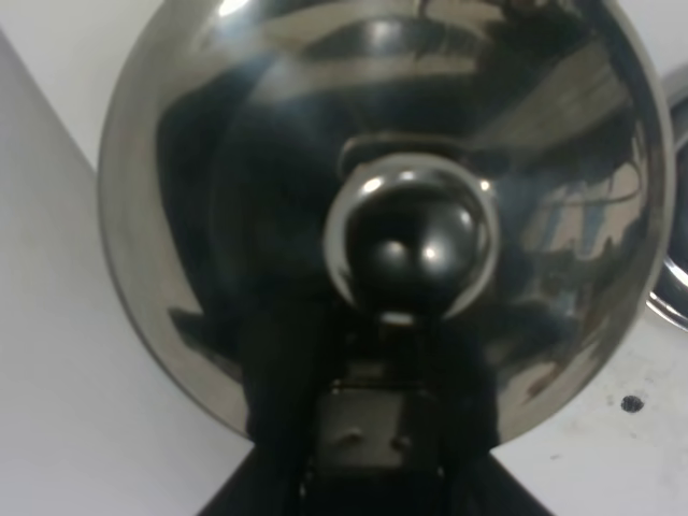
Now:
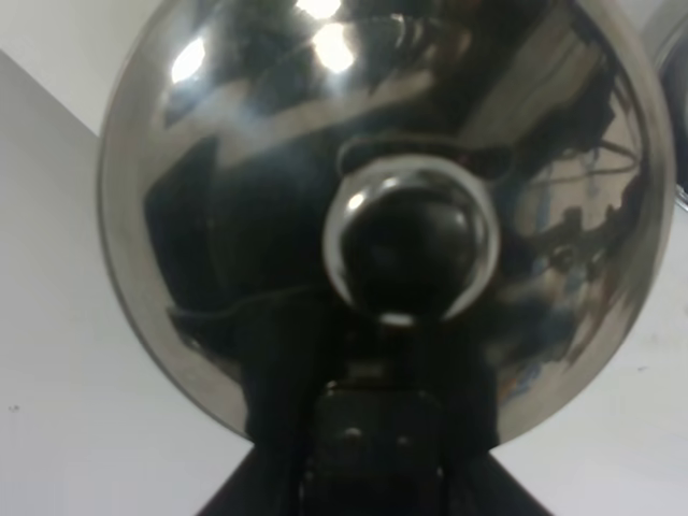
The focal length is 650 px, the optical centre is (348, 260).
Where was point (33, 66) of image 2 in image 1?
[3, 8]
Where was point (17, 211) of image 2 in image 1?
out of view
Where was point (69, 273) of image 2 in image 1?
out of view
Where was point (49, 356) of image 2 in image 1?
out of view
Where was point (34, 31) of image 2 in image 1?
out of view
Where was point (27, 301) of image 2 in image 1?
out of view
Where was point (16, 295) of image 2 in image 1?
out of view
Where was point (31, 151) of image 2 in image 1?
out of view
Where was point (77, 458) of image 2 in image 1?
out of view
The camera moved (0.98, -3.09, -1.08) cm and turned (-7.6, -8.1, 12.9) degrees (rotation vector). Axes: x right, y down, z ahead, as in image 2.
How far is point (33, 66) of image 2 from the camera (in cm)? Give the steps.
In image 1: (3, 8)
Lens distortion: small
With the camera's turn undone = (3, 8) rotated by (7.6, 8.1, -12.9) degrees = (43, -1)
Disparity in y = -1 − 66 = -67 px
Pixels from centre = -1 − 260 = -261 px
Depth = (focal length × move down − pixels from centre × move ahead) ÷ disparity = (650 × (-3.09) − (-261) × (-1.08)) ÷ (-67) = (-2008.5 − 281.88) ÷ (-67) = -2290.38 ÷ (-67) = 34.2 cm
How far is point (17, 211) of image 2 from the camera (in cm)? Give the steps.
In image 1: out of view, so can't triangulate
Estimated depth ≈ 37.0 cm
